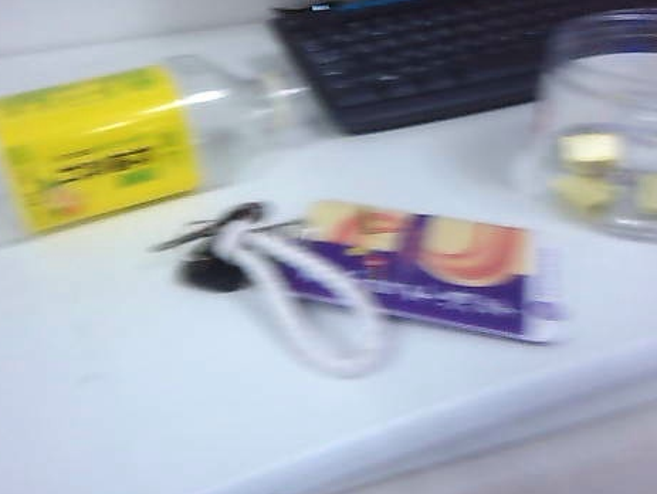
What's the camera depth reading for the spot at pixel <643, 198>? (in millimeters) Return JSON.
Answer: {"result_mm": 282}
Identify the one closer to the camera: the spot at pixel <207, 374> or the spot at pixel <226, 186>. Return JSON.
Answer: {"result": "spot at pixel <207, 374>"}
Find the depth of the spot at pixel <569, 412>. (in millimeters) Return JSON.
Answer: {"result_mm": 249}
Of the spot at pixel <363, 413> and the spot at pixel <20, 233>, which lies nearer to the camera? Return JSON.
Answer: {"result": "spot at pixel <363, 413>"}
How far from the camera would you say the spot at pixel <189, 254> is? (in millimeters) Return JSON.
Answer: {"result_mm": 276}
